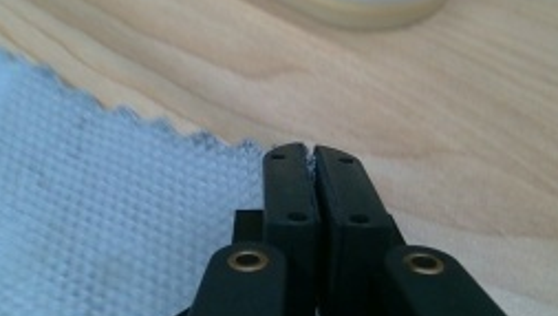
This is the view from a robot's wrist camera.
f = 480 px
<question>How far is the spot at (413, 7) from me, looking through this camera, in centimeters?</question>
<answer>15.7 centimeters.</answer>
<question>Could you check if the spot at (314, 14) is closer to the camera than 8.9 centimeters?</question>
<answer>Nope.</answer>
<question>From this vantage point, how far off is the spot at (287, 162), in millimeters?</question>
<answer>102 millimeters.</answer>
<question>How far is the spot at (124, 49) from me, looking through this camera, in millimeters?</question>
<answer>158 millimeters.</answer>
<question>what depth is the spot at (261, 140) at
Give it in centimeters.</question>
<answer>13.7 centimeters.</answer>
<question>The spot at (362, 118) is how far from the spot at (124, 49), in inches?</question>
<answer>3.2 inches.</answer>
